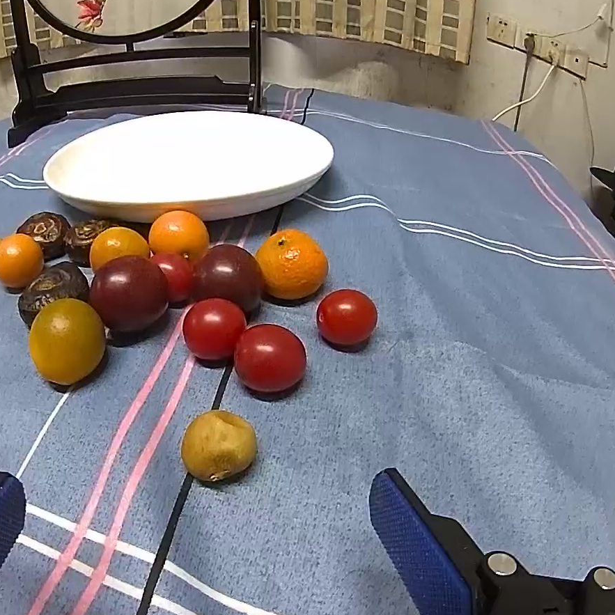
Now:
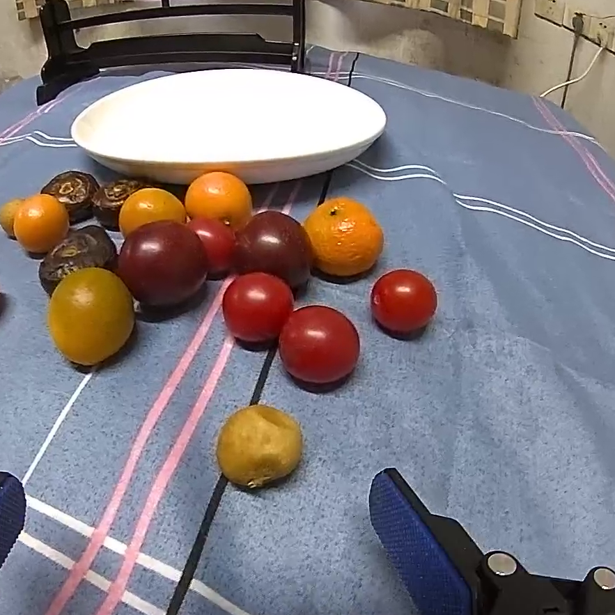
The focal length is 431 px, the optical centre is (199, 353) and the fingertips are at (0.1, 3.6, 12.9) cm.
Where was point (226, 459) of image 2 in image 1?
[189, 458]
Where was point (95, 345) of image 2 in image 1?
[71, 367]
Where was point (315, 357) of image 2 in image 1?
[266, 369]
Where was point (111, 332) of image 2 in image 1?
[85, 355]
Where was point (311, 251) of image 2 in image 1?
[262, 278]
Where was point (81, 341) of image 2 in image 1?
[59, 363]
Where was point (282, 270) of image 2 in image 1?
[235, 296]
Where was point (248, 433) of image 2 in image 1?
[207, 433]
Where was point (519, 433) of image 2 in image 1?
[460, 427]
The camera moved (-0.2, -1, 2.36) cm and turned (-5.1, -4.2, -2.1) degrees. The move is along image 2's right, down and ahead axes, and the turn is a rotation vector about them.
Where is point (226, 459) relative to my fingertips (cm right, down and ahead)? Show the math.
In image 1: (189, 458)
Lens distortion: small
With the camera's turn undone = (189, 458) rotated by (5.1, 4.2, 2.1) degrees = (217, 418)
Disparity in y = 418 − 459 = -41 px
Pixels from centre = 418 − 353 = 65 px
Depth = (focal length × move down − pixels from centre × move ahead) / disparity = (431 × (-1) − 65 × 2.36) / (-41) = (-431 − 153.4) / (-41) = -584.4 / (-41) = 14.3 cm
Right of the camera = (x − centre x) × depth / focal length = (226 − 199) × 14.3 / 431 = 0.9 cm
Down from the camera = (y − centre y) × depth / focal length = (459 − 353) × 14.3 / 431 = 3.5 cm
Offset = (right, down, depth) − fingertips = (0.9, 3.5, 14.3) − (0.1, 3.6, 12.9) = (0.8, -0.1, 1.4) cm
Between the fingers? maybe
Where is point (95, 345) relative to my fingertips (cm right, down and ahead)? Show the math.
In image 1: (71, 367)
Lens distortion: small
With the camera's turn undone = (71, 367) rotated by (5.1, 4.2, 2.1) degrees = (105, 325)
Disparity in y = 325 − 345 = -20 px
Pixels from centre = 325 − 353 = -28 px
Depth = (focal length × move down − pixels from centre × move ahead) / disparity = (431 × (-1) − (-28) × 2.36) / (-20) = (-431 − (-66.08)) / (-20) = -364.92 / (-20) = 18.2 cm
Right of the camera = (x − centre x) × depth / focal length = (95 − 199) × 18.2 / 431 = -4.4 cm
Down from the camera = (y − centre y) × depth / focal length = (345 − 353) × 18.2 / 431 = -0.3 cm
Offset = (right, down, depth) − fingertips = (-4.4, -0.3, 18.2) − (0.1, 3.6, 12.9) = (-4.5, -3.9, 5.3) cm
Between the fingers? no
